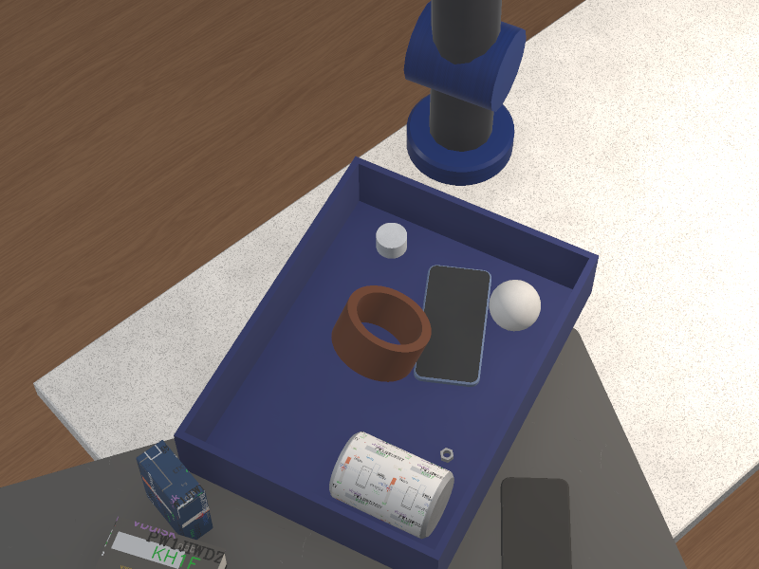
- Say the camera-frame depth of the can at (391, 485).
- Maybe 1.59 m.
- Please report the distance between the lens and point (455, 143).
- Approximately 1.86 m.
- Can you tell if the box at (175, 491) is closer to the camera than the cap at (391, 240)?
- yes
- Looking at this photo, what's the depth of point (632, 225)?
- Roughly 1.86 m.
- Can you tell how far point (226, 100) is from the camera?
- Somewhere near 3.17 m.
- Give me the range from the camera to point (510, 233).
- Approximately 1.78 m.
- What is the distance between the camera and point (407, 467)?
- Close to 1.60 m.
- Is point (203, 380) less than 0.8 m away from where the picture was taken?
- no
